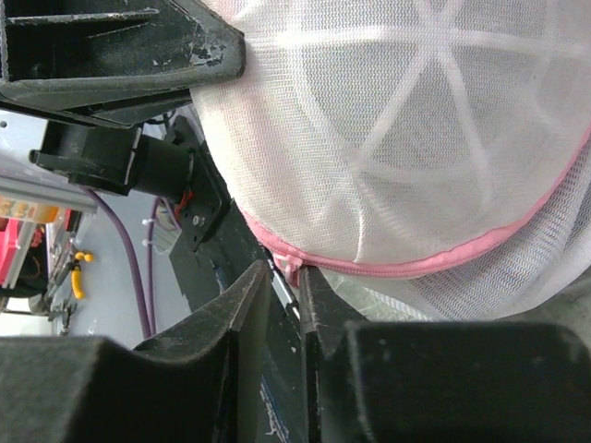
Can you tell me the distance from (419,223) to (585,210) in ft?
0.252

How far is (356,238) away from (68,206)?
73.6 centimetres

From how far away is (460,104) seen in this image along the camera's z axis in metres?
0.116

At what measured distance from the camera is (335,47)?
0.113 m

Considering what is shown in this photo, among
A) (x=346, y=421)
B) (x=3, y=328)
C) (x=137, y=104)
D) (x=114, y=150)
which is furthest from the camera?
(x=3, y=328)

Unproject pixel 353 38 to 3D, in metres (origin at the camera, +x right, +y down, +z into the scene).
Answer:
(0.016, -0.051, 0.112)

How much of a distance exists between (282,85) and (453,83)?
5.0cm

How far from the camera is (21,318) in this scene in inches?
103.48

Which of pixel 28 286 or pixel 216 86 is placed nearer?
pixel 216 86

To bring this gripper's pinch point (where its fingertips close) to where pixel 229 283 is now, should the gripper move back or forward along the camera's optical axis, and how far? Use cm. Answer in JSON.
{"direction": "forward", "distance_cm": 22.5}

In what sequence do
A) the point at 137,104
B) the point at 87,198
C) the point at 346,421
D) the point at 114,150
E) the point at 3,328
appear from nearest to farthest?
the point at 346,421
the point at 137,104
the point at 114,150
the point at 87,198
the point at 3,328

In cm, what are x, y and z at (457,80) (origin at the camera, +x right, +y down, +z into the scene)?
(4.7, -4.0, 11.4)

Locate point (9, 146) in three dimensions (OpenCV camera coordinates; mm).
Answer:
(-257, -68, 360)

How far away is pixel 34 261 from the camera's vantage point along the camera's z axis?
127.0 centimetres

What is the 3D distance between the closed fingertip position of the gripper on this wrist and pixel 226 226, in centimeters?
25.7

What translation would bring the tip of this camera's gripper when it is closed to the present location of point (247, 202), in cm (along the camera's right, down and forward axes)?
(-1.2, -2.4, -1.8)

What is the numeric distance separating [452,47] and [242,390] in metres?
0.104

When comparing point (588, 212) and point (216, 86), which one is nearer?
point (216, 86)

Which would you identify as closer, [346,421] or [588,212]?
[346,421]

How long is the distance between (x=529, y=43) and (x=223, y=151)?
98 mm

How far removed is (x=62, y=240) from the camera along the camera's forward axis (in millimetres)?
866

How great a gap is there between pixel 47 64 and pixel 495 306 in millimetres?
187

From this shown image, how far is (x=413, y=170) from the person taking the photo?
0.401 ft

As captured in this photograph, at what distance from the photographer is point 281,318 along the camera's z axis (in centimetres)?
31.6

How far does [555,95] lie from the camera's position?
0.123 metres

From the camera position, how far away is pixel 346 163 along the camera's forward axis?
12.2 cm

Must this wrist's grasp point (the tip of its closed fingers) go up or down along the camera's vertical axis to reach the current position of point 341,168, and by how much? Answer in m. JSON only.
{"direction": "up", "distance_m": 0.034}
